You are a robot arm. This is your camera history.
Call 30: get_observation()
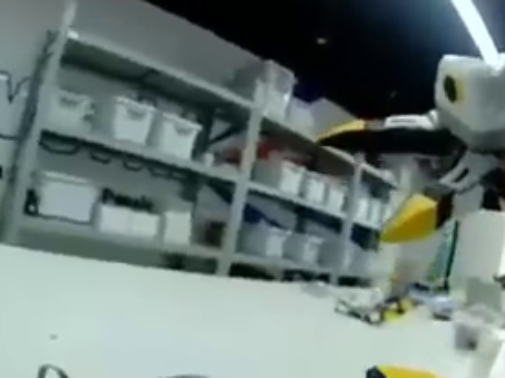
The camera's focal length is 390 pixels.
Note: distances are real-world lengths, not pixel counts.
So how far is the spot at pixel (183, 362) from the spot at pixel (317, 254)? 3.62 meters
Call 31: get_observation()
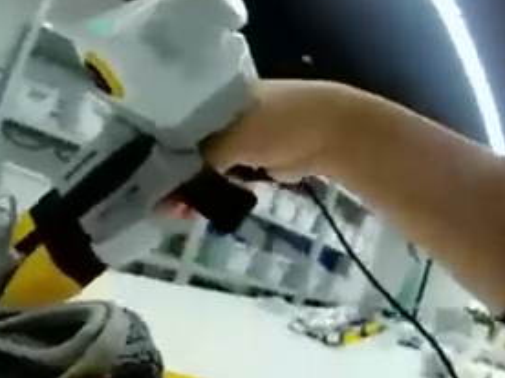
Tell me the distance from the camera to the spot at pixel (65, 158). 2.64 meters
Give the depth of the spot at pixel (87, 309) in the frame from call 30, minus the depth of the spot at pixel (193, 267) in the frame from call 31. -2.21 meters
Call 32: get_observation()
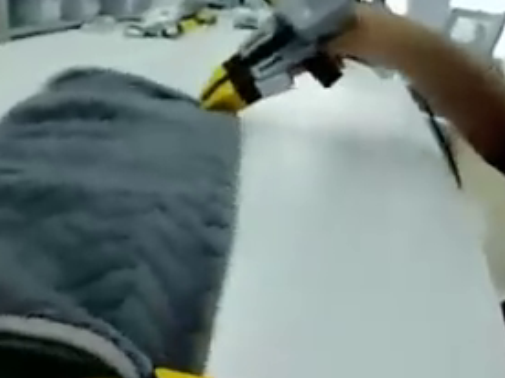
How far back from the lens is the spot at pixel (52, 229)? 0.16 meters
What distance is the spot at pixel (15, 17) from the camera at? 2.69 meters
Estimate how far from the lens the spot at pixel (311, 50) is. 0.34 meters
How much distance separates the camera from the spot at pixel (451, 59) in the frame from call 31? 3.03 meters
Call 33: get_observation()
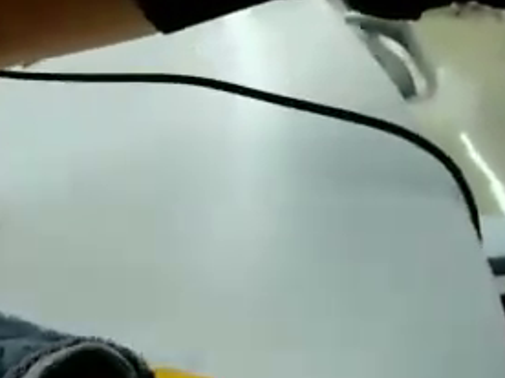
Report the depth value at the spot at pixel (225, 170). 0.24 meters
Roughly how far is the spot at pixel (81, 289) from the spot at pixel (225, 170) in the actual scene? 0.11 meters
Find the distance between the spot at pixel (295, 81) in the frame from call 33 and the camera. 0.33 meters
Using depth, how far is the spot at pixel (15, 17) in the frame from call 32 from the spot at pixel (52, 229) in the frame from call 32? 3.50 meters
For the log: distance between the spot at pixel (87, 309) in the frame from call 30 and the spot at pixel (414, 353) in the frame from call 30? 0.80 meters
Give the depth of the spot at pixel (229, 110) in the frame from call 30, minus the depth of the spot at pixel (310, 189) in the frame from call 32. 2.84 meters
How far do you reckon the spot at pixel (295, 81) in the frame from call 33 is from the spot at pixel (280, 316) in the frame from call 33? 0.23 meters
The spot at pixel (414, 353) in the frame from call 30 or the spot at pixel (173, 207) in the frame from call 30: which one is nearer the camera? The spot at pixel (414, 353) in the frame from call 30
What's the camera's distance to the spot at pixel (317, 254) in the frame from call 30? 4.04 meters
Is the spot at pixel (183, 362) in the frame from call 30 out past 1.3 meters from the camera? No
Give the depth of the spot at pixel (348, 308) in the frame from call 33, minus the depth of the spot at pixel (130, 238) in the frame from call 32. -0.02 meters
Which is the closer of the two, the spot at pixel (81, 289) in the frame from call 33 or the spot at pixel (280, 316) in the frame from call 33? The spot at pixel (280, 316) in the frame from call 33
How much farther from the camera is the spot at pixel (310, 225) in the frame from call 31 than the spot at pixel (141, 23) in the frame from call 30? 0.89 meters
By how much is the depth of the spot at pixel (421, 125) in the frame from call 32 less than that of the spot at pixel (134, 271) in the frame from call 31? 2.63 meters
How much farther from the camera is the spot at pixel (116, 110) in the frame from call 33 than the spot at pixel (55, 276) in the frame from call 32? 0.25 meters
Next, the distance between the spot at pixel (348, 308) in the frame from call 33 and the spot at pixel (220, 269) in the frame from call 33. 0.06 meters
